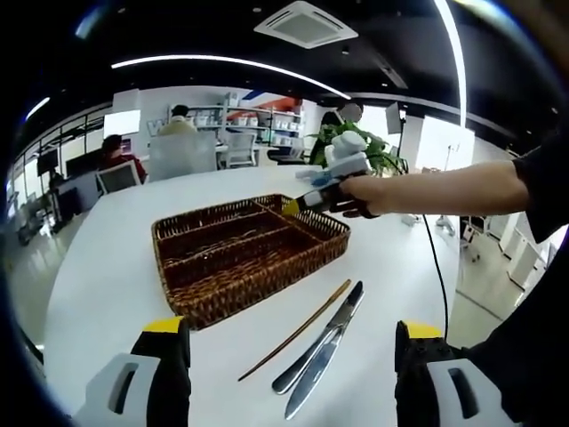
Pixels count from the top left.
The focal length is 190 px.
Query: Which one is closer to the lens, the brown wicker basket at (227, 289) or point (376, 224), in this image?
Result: I'd say the brown wicker basket at (227, 289).
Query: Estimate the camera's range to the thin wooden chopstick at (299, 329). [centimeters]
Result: It's about 21.4 centimeters away.
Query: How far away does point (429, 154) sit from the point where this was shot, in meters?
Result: Its depth is about 3.416 meters.
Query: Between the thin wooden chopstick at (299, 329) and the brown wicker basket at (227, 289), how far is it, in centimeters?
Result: approx 10.2 centimeters
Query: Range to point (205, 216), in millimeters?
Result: Roughly 383 millimeters.
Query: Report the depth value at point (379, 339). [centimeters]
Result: About 20.2 centimeters.
